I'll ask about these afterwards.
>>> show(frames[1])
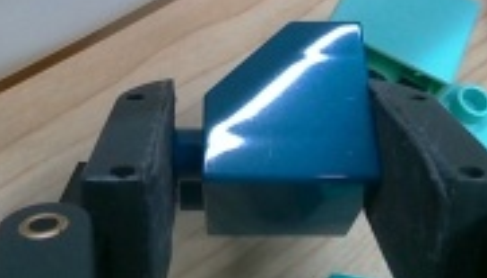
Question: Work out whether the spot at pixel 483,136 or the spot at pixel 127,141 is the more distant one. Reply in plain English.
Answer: Seen from the camera, of the spot at pixel 483,136 and the spot at pixel 127,141 the further one is the spot at pixel 483,136.

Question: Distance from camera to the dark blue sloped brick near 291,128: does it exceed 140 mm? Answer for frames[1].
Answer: no

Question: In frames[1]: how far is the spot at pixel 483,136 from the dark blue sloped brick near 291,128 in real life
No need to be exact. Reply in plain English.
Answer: A string stretched from the dark blue sloped brick near 291,128 to the spot at pixel 483,136 would measure 78 mm.

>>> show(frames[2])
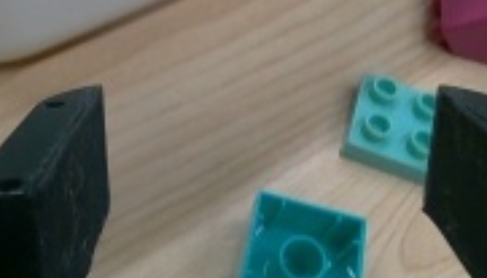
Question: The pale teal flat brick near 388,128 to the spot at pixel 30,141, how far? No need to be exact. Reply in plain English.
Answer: Taking depth into account, the pale teal flat brick near 388,128 and the spot at pixel 30,141 are 140 mm apart.

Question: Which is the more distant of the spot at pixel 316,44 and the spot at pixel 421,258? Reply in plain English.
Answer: Ranking the spot at pixel 316,44 and the spot at pixel 421,258 by depth, the farther comes out as the spot at pixel 316,44.

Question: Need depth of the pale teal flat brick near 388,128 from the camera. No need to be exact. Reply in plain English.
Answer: The depth of the pale teal flat brick near 388,128 is 198 mm.

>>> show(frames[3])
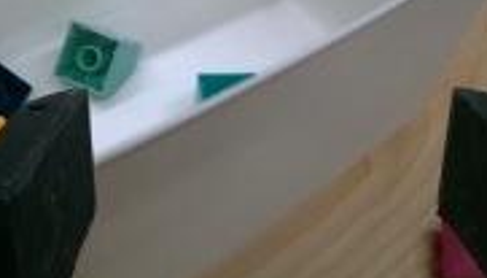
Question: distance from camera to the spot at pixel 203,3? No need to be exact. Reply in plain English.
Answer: Looking through the camera, the spot at pixel 203,3 is about 363 mm away.

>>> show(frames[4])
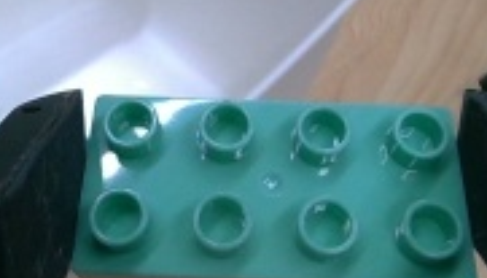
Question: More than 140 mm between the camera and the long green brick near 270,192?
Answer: no

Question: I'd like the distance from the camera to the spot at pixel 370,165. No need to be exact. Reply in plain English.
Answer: The depth at the spot at pixel 370,165 is 99 mm.

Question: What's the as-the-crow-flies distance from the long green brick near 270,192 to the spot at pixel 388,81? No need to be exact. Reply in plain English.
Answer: The vector from the long green brick near 270,192 to the spot at pixel 388,81 has a length of 303 mm.

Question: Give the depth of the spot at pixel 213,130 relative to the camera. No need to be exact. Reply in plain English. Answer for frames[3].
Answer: Relative to the camera, the spot at pixel 213,130 sits at a depth of 152 mm.

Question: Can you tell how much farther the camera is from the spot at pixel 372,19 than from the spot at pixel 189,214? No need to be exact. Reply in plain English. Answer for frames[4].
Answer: Measured from the camera, the spot at pixel 372,19 sits behind the spot at pixel 189,214 by 315 mm.

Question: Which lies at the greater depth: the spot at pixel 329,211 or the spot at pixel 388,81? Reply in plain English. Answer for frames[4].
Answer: Between the spot at pixel 329,211 and the spot at pixel 388,81, the one lying at greater depth is the spot at pixel 388,81.

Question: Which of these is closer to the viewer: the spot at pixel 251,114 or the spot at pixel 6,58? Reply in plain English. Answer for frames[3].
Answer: Looking at the spot at pixel 251,114 and the spot at pixel 6,58, the camera sits closer to the spot at pixel 251,114.

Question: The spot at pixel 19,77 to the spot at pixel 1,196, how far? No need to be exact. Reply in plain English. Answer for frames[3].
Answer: The real-world distance between the spot at pixel 19,77 and the spot at pixel 1,196 is approximately 264 mm.

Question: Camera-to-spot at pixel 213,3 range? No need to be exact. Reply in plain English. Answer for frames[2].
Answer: The range from the camera to the spot at pixel 213,3 is 227 mm.

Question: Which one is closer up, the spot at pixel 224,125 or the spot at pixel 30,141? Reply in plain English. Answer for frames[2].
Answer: Between the spot at pixel 30,141 and the spot at pixel 224,125, the nearer to the camera turns out to be the spot at pixel 30,141.

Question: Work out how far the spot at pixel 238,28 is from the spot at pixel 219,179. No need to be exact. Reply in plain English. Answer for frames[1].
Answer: A string stretched from the spot at pixel 238,28 to the spot at pixel 219,179 would measure 86 mm.

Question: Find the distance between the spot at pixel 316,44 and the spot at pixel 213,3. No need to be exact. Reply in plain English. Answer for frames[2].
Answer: The actual distance between the spot at pixel 316,44 and the spot at pixel 213,3 is close to 43 mm.

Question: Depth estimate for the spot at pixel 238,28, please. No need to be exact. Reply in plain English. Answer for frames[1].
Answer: The range from the camera to the spot at pixel 238,28 is 169 mm.

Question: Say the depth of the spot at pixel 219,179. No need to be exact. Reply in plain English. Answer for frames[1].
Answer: The camera sees the spot at pixel 219,179 at a depth of 93 mm.

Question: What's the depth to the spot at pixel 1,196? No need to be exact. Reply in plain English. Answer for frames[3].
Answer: From where the picture was taken, the spot at pixel 1,196 is about 67 mm away.

